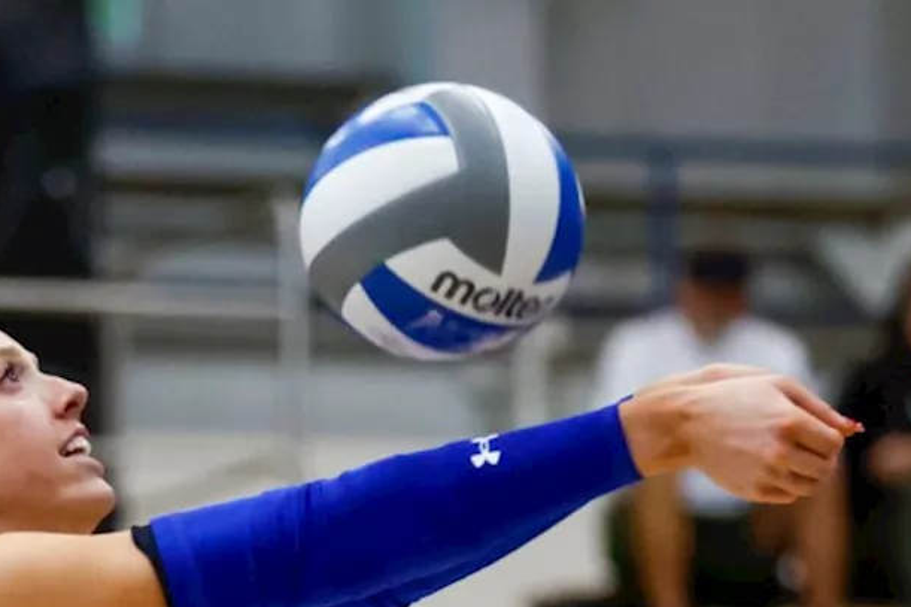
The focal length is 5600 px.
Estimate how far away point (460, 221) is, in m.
5.81
